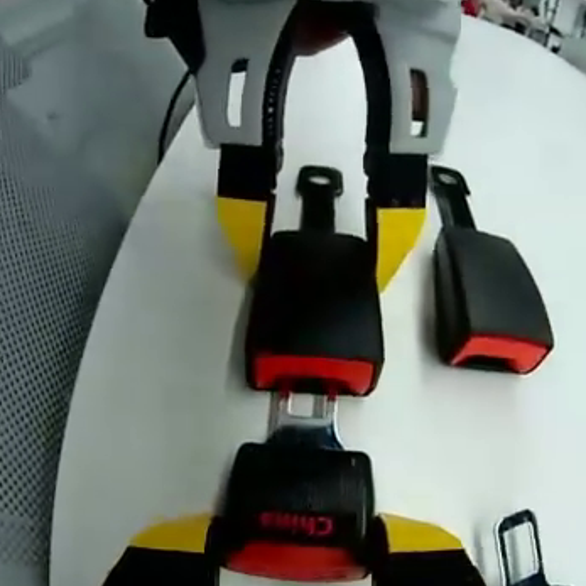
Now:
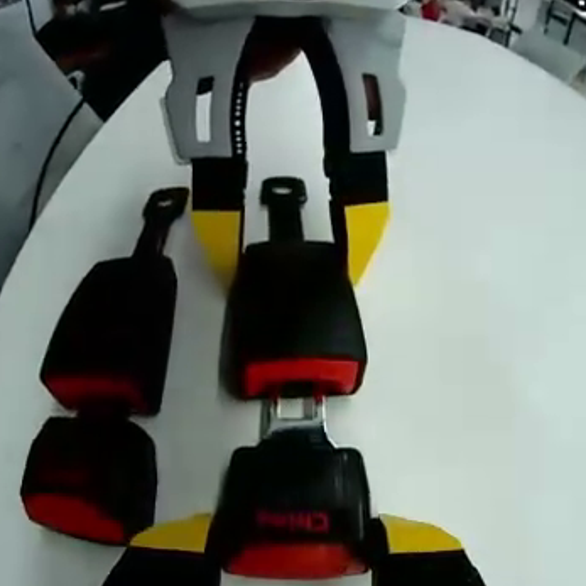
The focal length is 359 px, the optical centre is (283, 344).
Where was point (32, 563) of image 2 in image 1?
hidden
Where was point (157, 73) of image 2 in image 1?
hidden
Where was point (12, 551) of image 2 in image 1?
hidden
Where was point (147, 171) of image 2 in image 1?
hidden
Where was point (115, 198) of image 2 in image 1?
hidden
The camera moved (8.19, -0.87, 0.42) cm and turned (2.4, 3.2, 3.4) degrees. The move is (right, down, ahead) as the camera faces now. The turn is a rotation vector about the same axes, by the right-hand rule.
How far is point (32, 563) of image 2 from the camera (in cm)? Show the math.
Same point in image 1: hidden, so can't triangulate
Depth by eye ≈ 11.1 cm
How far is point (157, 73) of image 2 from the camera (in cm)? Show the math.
Same point in image 1: hidden, so can't triangulate
Depth by eye ≈ 40.0 cm
